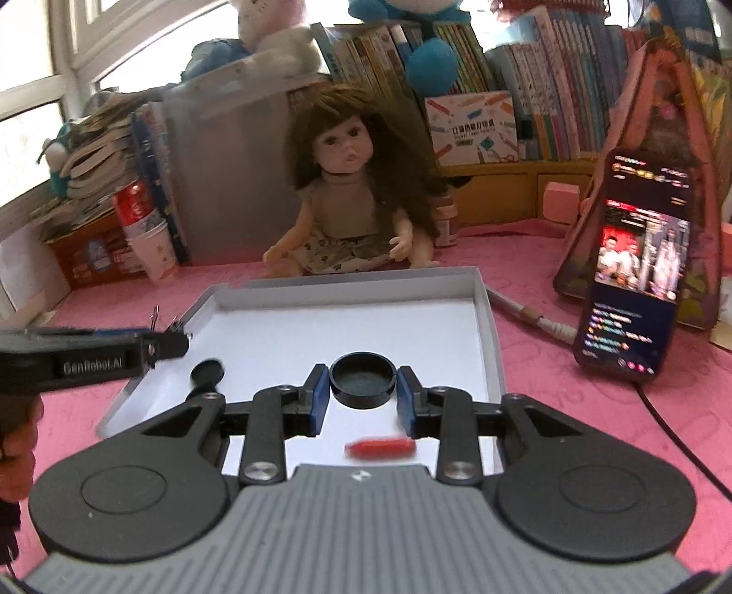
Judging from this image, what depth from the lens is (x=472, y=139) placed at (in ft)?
1.300

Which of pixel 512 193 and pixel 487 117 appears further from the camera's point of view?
pixel 512 193

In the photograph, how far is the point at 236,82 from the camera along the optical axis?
1.348 feet

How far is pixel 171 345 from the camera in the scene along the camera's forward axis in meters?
0.190

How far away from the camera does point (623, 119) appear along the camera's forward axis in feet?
0.604

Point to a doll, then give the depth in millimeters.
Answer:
(348, 201), 384 millimeters

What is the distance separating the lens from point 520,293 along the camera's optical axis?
0.314 m

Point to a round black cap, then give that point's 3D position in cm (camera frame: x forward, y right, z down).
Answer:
[363,379], at (14.7, 0.0, 3.9)

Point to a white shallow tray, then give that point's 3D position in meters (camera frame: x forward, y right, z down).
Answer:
(492, 329), at (0.235, 0.094, 0.027)

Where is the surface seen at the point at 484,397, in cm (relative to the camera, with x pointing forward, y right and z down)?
(22.1, 8.6, 7.4)

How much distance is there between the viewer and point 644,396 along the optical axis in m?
0.178

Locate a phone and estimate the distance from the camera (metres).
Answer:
(636, 270), 0.185 metres

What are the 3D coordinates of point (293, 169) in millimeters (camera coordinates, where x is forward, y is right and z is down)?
(383, -83, -146)

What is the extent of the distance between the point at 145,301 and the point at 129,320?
50 millimetres

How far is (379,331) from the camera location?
11.99 inches

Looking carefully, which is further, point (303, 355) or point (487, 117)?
point (487, 117)

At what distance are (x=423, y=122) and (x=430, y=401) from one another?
39.6 centimetres

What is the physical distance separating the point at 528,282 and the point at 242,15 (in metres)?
0.605

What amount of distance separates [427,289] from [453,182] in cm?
18.1

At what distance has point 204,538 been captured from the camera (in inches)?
1.46

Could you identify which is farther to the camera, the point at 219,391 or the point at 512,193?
the point at 512,193
